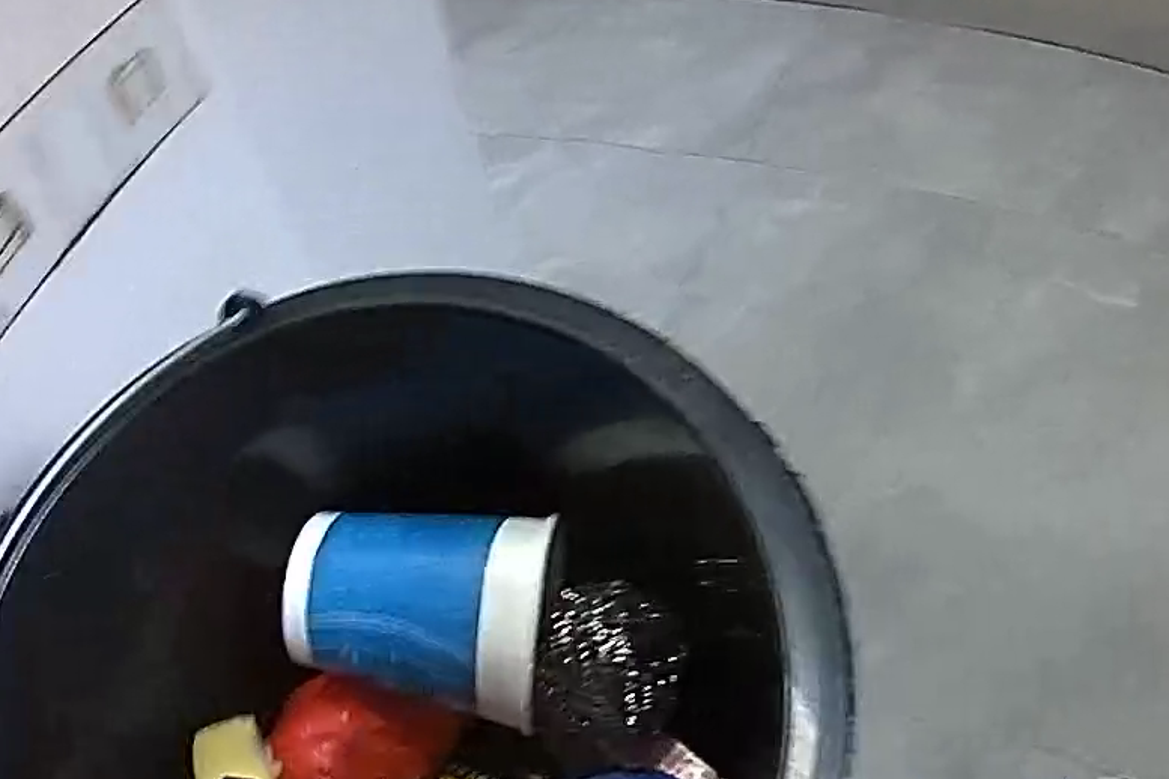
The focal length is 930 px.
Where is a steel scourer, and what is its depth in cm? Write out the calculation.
Position in the image: (614, 659)
Opposite edges: (536, 664), (679, 690)
Size in the image = sqrt((679 - 536)**2 + (690 - 664)**2) = 145 px
Actual size ~ 4.8 cm
Depth = focal length * actual size / size in the image = 930 * 4.8 / 145 = 30.8 cm
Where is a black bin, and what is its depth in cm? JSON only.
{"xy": [516, 290], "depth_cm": 24.0}
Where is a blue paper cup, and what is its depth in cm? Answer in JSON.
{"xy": [426, 599], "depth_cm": 28.4}
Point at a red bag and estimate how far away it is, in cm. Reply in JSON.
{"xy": [366, 742], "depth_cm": 31.0}
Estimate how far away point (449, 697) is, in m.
0.29
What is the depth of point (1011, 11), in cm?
139.1
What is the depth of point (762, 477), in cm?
20.5
